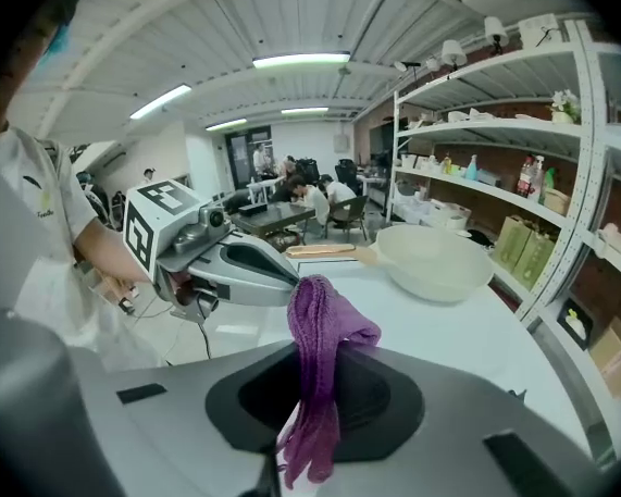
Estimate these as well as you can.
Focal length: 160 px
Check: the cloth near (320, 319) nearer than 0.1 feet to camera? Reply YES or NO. NO
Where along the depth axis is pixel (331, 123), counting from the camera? approx. 16.7 feet
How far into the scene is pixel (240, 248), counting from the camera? approx. 0.6 feet
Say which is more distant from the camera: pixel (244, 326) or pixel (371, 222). pixel (371, 222)
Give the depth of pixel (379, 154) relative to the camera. approx. 9.4 feet
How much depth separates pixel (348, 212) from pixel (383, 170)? approx. 3.4 feet
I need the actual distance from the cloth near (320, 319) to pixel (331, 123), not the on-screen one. approx. 22.2 feet
